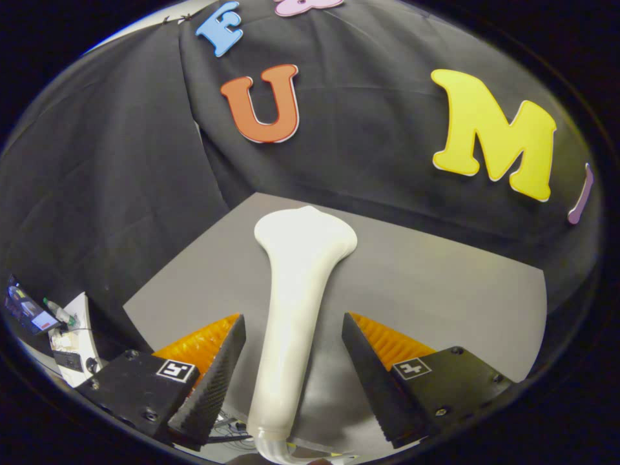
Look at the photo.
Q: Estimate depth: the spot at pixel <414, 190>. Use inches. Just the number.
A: 19.0
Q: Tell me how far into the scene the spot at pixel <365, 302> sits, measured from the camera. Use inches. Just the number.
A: 7.3
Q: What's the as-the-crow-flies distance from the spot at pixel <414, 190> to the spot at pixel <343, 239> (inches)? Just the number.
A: 14.8
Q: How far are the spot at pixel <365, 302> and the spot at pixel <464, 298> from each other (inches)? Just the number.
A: 4.6
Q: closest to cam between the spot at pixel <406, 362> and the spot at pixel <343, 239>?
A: spot at pixel <406, 362>
